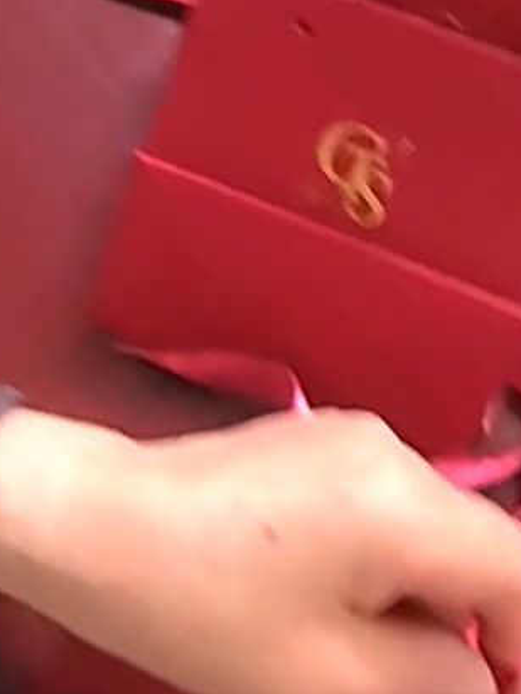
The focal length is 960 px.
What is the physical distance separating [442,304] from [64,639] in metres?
0.16

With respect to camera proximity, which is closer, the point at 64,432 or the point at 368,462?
the point at 368,462

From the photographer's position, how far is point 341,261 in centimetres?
32.2

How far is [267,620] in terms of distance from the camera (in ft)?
0.72

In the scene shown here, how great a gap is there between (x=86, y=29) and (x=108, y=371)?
0.507 ft

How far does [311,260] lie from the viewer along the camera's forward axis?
1.058 feet

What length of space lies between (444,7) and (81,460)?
18.0cm

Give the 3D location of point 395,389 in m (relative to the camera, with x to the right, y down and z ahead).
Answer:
(0.047, 0.014, 0.335)

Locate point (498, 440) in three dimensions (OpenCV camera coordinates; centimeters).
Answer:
(8.4, 3.3, 34.5)

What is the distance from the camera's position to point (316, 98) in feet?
1.00

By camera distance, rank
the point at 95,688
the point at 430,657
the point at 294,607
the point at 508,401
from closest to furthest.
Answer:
the point at 294,607 < the point at 430,657 < the point at 95,688 < the point at 508,401

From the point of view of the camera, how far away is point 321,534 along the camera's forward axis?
8.71 inches

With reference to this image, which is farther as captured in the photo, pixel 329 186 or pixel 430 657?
pixel 329 186

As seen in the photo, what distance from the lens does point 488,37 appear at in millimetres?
293

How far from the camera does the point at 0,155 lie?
380mm

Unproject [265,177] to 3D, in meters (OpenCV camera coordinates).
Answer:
(0.002, -0.057, 0.317)

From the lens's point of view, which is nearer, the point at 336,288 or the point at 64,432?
the point at 64,432

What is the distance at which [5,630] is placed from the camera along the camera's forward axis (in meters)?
0.28

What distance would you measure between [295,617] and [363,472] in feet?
0.12

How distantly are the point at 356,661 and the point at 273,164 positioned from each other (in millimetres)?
159

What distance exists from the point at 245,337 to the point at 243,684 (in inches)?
5.29

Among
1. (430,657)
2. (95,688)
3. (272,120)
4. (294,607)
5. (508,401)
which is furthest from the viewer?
(508,401)

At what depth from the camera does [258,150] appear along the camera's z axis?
315 millimetres
